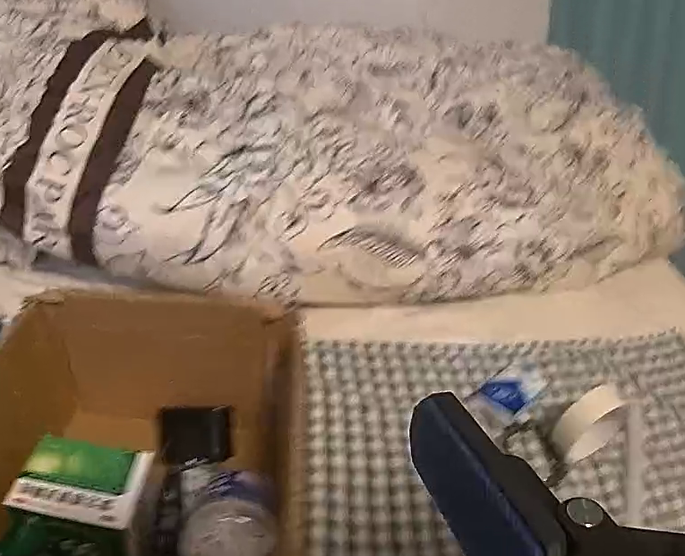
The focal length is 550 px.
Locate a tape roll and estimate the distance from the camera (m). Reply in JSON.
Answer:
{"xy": [594, 422], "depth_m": 0.468}

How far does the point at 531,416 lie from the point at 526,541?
0.529m

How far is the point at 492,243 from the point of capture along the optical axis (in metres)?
0.697

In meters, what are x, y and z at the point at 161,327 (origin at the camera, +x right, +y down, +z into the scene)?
(-0.148, 0.042, 0.438)

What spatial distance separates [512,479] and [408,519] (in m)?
0.401

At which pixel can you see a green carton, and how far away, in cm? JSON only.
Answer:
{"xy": [83, 480], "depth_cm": 34.1}

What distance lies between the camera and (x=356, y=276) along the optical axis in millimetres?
660

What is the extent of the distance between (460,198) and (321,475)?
397mm

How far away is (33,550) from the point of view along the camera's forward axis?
30.9cm

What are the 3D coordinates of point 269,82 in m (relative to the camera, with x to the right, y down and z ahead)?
(-0.095, -0.273, 0.738)

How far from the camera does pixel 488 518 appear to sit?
0.284ft

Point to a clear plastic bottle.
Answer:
(231, 529)

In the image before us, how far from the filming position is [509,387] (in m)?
0.568

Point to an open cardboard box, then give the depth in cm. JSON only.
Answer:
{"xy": [61, 350], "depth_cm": 44.4}

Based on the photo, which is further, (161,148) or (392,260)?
(392,260)

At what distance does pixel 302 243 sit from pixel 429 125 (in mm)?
319

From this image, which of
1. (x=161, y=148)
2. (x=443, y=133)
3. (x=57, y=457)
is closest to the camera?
(x=57, y=457)

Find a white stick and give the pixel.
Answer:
[634,457]

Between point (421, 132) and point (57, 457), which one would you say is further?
point (421, 132)

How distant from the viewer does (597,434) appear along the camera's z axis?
1.734 ft

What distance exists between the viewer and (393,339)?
65.1 cm

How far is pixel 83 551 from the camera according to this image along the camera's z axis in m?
0.326
